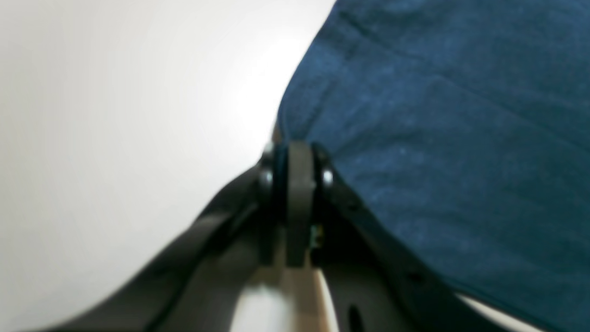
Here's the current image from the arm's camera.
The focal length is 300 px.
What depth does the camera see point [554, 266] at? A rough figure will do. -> 14 cm
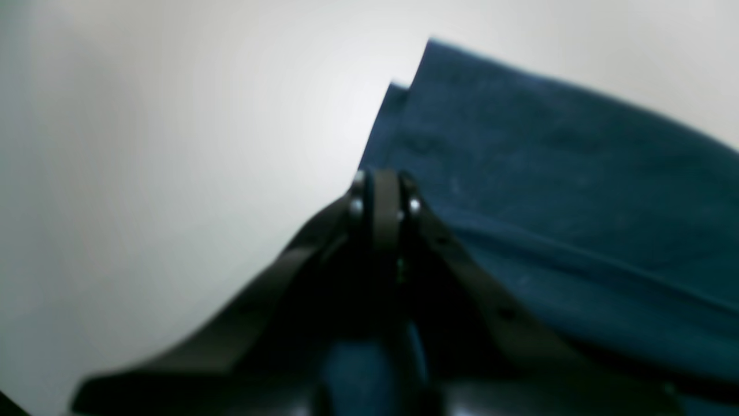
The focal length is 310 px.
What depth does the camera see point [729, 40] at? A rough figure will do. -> 20 cm
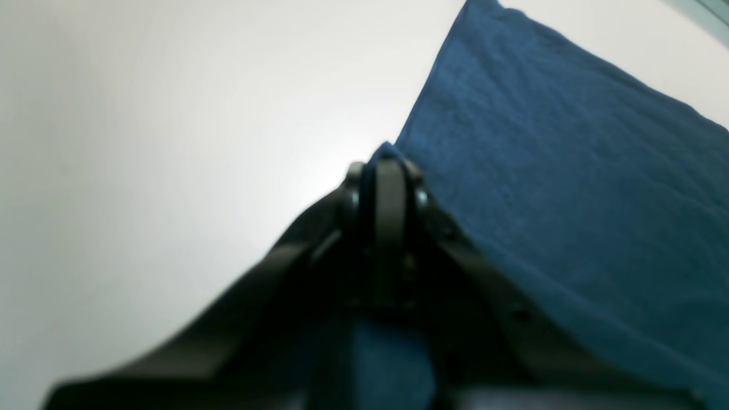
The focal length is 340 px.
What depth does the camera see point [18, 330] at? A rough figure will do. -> 16 cm
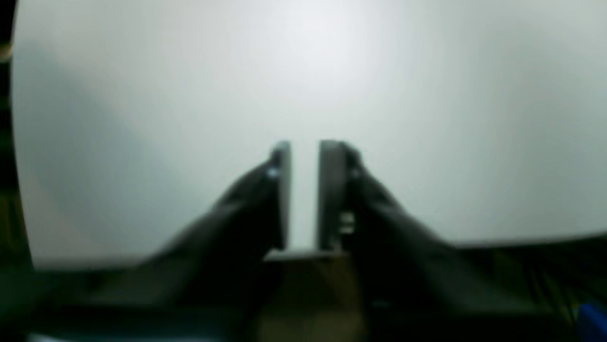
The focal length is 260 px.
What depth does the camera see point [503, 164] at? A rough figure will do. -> 17 cm
